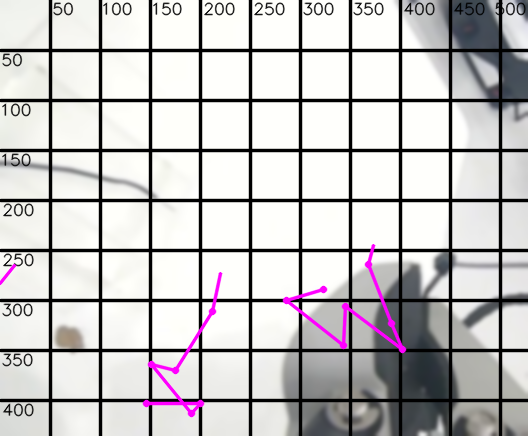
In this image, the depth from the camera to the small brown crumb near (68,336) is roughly 25.8 centimetres.
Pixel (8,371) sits 23.8 centimetres from the camera.
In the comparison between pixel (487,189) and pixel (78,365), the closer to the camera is pixel (78,365).
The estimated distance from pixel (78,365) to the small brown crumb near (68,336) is 1.5 centimetres.
